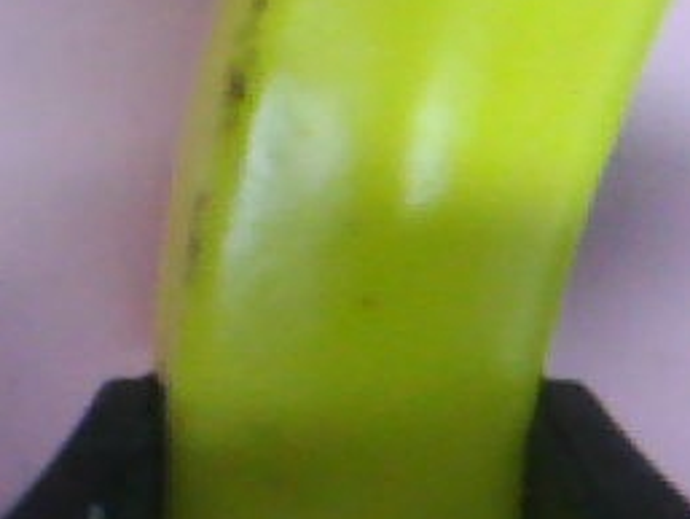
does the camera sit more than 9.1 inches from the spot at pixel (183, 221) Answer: no
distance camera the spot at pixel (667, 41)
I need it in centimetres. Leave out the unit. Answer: 16.1
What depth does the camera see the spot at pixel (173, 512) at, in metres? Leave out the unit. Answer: 0.110
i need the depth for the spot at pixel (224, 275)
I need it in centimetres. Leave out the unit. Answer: 10.4
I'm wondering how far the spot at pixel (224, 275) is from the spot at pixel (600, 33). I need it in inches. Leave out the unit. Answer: 1.4
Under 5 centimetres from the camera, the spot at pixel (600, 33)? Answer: no
